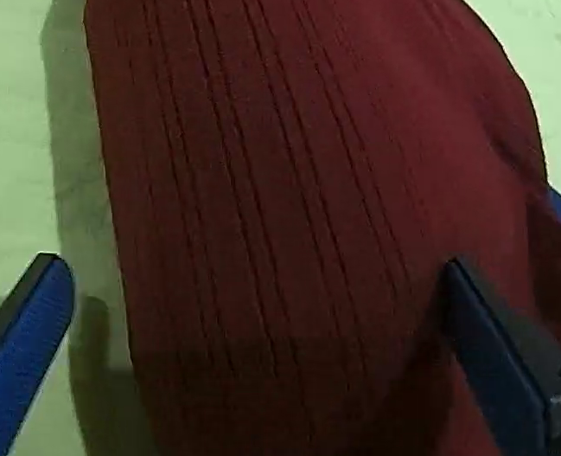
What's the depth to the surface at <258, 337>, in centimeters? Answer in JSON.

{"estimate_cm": 11.2}

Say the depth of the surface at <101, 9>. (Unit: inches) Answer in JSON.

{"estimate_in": 5.5}

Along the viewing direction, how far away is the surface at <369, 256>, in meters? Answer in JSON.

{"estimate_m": 0.113}

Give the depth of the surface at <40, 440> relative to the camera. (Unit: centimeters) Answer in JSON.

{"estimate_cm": 13.6}

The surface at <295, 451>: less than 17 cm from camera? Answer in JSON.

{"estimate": true}

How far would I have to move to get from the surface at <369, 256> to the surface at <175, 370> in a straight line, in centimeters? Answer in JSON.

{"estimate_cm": 5.1}

